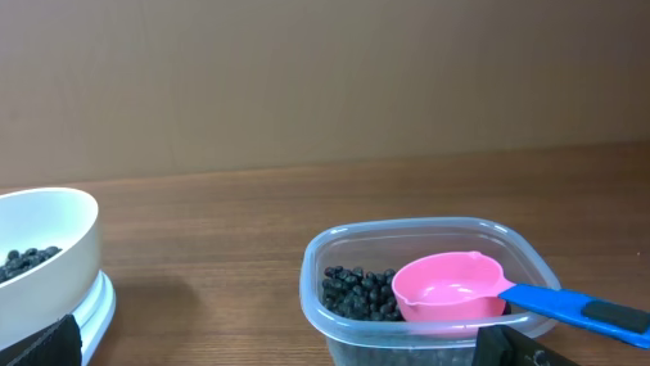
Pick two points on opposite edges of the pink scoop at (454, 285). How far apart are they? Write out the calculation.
Physical size ≈ 7.4 cm
Edges: (392, 289), (510, 283)
Size in the image = √((510 − 392)² + (289 − 283)²) = 118 px
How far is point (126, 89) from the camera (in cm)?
59.7
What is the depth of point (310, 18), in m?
0.54
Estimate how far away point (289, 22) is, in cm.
54.5
